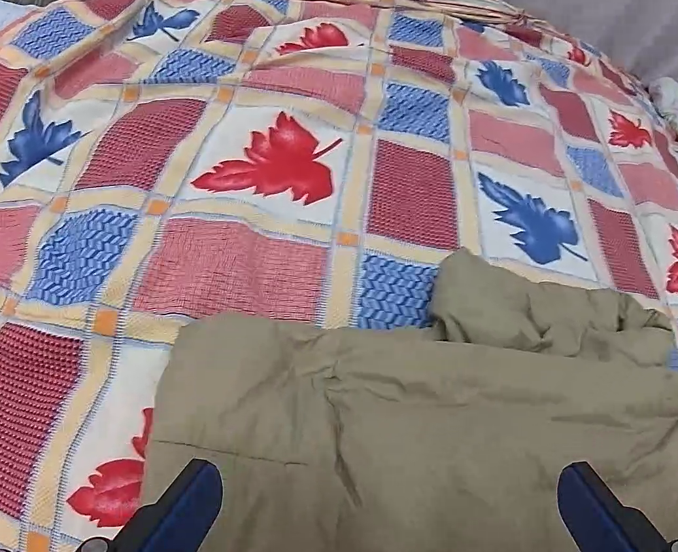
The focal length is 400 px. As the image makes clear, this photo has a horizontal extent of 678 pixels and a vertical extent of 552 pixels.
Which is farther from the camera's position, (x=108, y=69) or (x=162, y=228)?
(x=108, y=69)

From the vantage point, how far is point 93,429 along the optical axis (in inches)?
5.94

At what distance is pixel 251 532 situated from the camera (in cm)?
12.6

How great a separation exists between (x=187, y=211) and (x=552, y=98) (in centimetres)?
39.4

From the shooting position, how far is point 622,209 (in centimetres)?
28.9

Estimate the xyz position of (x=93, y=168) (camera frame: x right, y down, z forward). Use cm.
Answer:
(-17.1, -8.1, 23.9)

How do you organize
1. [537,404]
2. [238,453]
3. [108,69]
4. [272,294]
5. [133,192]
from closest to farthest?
1. [238,453]
2. [537,404]
3. [272,294]
4. [133,192]
5. [108,69]

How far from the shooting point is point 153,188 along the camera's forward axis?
0.770ft

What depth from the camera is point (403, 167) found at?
27.7 cm

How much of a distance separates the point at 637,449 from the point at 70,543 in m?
0.281

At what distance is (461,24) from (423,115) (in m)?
0.194

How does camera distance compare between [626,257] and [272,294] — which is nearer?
[272,294]

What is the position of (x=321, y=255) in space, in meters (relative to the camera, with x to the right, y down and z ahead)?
(-0.010, -0.011, 0.223)

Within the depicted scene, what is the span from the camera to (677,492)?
135mm

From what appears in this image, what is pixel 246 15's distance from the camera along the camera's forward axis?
364mm

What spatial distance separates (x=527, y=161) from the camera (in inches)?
12.13

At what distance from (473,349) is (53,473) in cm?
20.7

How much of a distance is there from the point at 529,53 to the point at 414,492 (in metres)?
0.491

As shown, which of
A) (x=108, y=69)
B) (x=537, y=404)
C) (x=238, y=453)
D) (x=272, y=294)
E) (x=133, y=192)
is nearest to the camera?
(x=238, y=453)

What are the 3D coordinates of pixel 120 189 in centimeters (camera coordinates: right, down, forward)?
(-14.0, -6.0, 23.0)

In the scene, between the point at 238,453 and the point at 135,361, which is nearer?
the point at 238,453

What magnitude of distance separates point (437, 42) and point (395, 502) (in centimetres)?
43.0

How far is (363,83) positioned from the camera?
32.9cm
